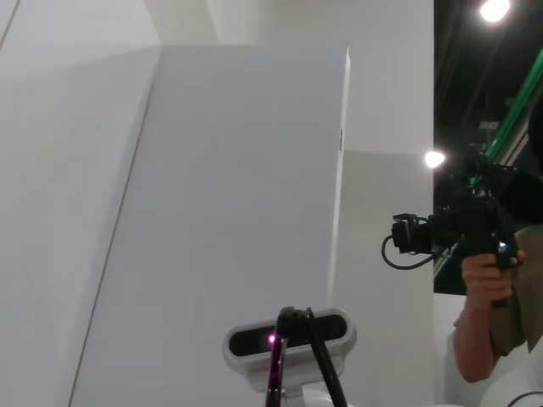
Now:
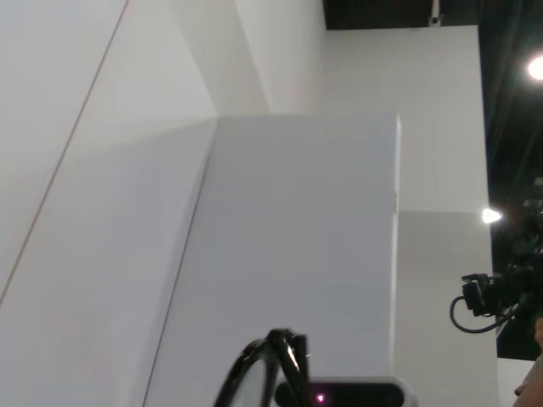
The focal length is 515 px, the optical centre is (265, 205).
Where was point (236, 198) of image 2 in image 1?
[180, 133]
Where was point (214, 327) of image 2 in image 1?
[156, 263]
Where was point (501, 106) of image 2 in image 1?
[453, 49]
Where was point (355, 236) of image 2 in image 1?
[300, 174]
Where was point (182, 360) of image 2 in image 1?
[123, 295]
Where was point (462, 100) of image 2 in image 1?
[415, 41]
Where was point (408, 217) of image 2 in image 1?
[354, 159]
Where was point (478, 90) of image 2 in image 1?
[431, 31]
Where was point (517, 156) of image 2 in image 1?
[464, 100]
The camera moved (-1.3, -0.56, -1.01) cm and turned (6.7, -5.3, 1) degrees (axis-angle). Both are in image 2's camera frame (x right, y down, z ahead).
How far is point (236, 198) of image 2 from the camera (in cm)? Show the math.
Same point in image 1: (180, 133)
Lens distortion: small
Corrected for the turn = (180, 133) rotated by (-6.7, 5.3, -1) degrees = (228, 195)
Parallax in x = 228 − 236 = -8 px, too small to triangulate
Depth ≈ 92.1 cm
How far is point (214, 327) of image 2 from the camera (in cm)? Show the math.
Same point in image 1: (156, 263)
Lens distortion: small
Corrected for the turn = (156, 263) rotated by (-6.7, 5.3, -1) degrees = (205, 325)
Parallax in x = 205 − 214 = -9 px, too small to triangulate
Depth ≈ 79.2 cm
